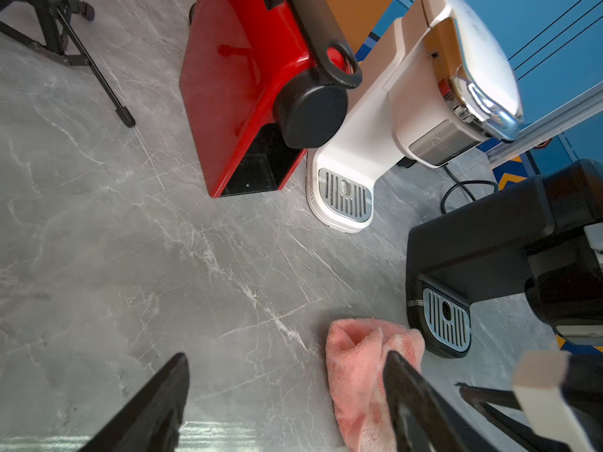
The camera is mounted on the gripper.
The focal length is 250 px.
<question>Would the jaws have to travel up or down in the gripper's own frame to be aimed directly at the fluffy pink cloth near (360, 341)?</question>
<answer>Down</answer>
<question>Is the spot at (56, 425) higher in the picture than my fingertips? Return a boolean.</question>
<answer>False</answer>
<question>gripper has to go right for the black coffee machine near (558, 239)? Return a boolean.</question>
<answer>True</answer>
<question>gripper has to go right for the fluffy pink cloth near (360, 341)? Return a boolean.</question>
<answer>True</answer>
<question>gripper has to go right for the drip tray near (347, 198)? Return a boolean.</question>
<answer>True</answer>
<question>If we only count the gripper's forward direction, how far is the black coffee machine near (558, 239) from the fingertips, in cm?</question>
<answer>17.8 cm</answer>
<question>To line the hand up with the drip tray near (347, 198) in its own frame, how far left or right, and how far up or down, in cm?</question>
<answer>Right: 9.1 cm and down: 5.7 cm</answer>
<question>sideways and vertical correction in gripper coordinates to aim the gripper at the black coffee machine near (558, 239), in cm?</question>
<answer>Right: 29.8 cm and down: 5.3 cm</answer>
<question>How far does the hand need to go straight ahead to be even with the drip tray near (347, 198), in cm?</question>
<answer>29.9 cm</answer>
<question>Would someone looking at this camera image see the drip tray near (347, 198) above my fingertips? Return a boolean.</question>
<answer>True</answer>
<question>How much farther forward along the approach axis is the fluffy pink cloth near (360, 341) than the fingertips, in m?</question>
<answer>0.129 m</answer>
